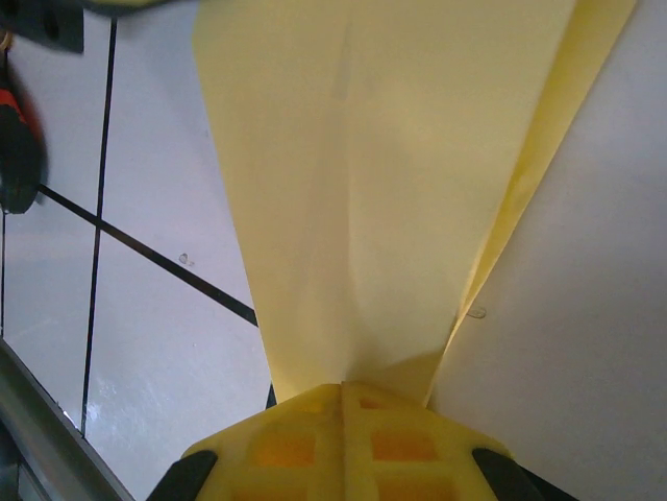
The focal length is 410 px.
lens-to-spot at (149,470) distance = 150 mm
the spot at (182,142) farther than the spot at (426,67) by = 44 mm
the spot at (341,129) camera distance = 88 mm
